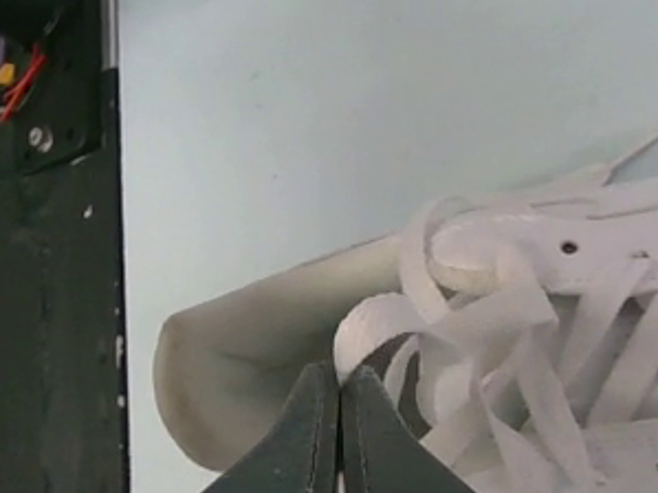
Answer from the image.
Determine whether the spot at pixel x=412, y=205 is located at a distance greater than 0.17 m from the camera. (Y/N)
Y
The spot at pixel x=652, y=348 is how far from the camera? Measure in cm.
about 17 cm
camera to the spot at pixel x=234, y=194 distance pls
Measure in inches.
about 15 in
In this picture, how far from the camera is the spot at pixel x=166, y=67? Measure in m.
about 0.43 m
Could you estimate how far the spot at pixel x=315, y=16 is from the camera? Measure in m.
about 0.37 m
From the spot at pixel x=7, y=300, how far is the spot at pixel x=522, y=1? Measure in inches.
about 13 in
